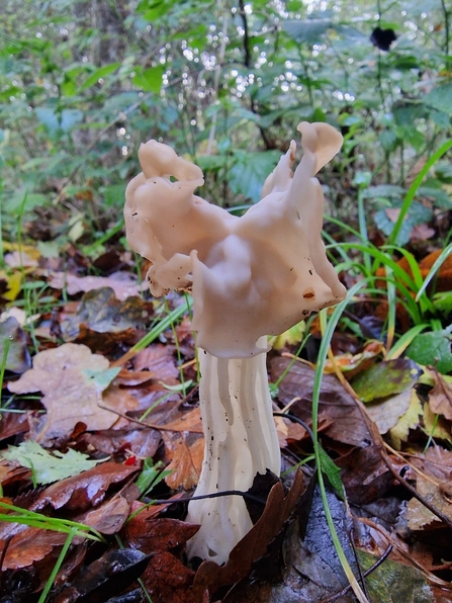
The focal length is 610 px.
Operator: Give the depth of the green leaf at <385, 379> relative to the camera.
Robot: 0.231 meters
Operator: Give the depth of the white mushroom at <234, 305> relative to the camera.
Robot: 0.144 meters
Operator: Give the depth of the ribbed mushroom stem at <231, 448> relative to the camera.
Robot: 0.167 meters
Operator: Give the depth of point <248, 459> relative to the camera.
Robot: 0.175 meters
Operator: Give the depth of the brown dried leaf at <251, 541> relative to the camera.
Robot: 0.160 meters
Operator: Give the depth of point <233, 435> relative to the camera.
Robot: 0.170 meters
